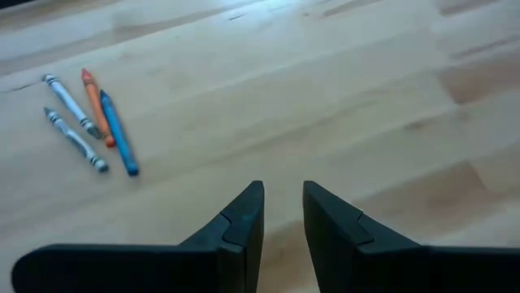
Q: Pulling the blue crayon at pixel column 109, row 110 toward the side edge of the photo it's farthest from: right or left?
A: right
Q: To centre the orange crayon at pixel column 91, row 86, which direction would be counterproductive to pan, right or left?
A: right
